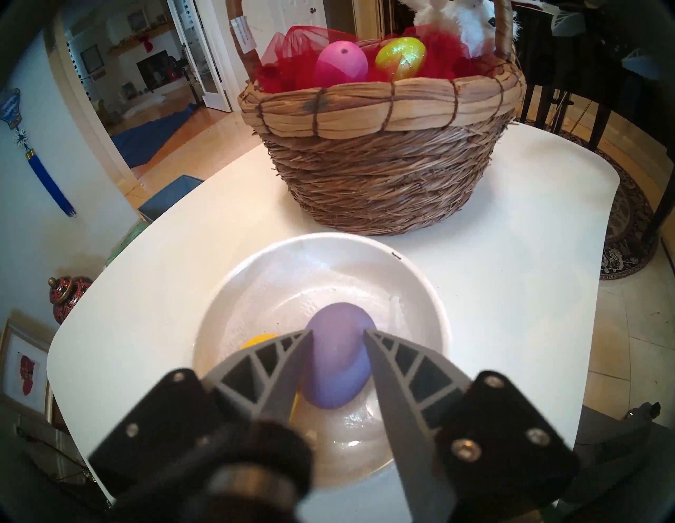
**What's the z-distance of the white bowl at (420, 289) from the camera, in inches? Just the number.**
5.6

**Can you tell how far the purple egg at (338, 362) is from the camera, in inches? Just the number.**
4.4

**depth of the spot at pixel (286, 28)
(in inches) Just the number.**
89.3

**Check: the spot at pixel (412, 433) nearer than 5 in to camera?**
Yes.

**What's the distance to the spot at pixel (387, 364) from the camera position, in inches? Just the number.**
3.7

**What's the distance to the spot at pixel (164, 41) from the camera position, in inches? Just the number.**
131.1

